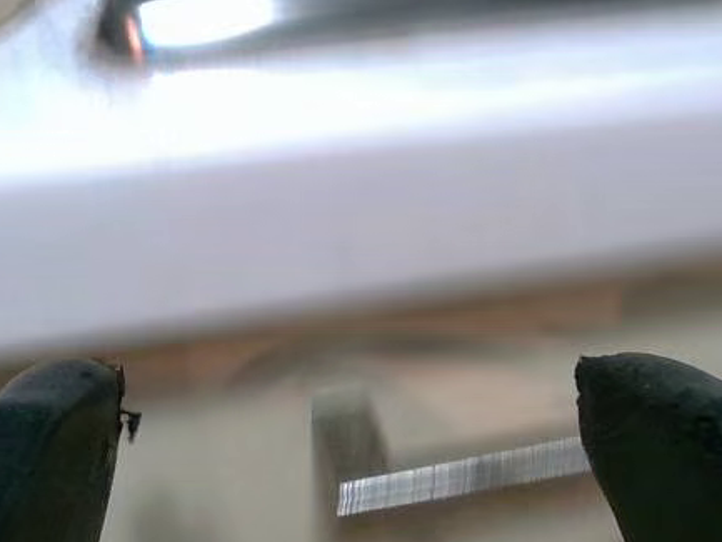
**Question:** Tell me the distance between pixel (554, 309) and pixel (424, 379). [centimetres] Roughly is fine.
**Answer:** 3 centimeters

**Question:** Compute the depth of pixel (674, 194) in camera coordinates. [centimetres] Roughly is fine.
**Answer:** 14 centimeters

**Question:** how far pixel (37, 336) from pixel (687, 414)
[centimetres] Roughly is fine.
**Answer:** 10 centimeters

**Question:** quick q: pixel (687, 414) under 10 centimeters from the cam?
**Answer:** yes

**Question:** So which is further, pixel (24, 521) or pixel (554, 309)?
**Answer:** pixel (554, 309)

